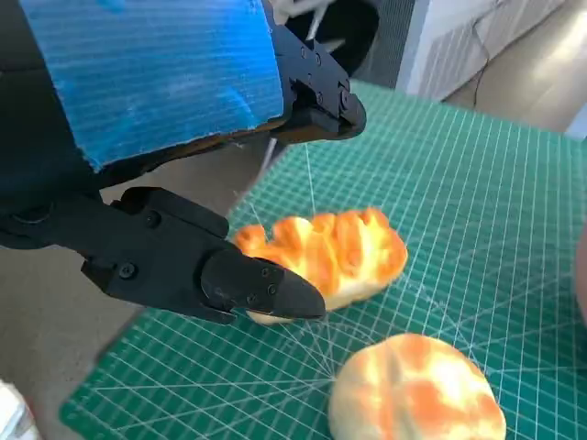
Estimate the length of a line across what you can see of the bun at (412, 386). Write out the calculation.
Real size ≈ 7.6 cm
Opposite edges: (332, 386), (490, 386)
Size in pixels = 490 - 332 = 158 px
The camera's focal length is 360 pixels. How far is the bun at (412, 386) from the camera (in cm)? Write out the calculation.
Depth = focal length × real size / size in pixels = 360 × 7.6 / 158 = 17.3 cm
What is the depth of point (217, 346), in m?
0.217
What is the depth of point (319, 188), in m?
0.314
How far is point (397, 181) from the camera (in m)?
0.325
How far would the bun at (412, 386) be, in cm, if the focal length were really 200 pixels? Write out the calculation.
Depth = focal length × real size / size in pixels = 200 × 7.6 / 158 = 9.6 cm
